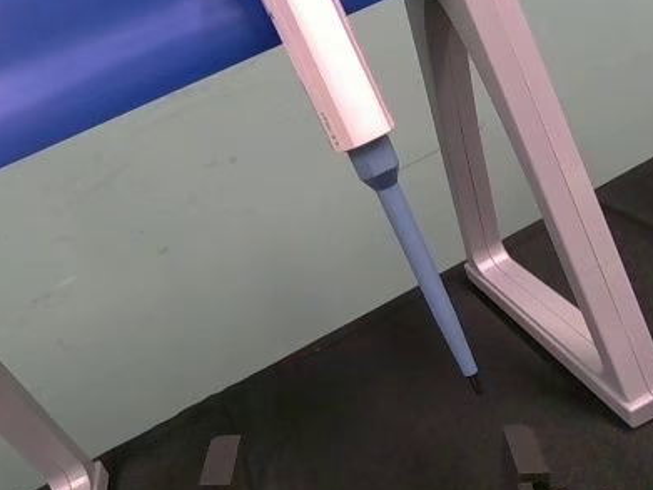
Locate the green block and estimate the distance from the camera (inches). I can't spot any green block.
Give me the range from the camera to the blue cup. I can't answer that: there isn't a blue cup in the photo.
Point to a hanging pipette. column 311, row 4
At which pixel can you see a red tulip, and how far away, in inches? I can't find the red tulip in this picture.
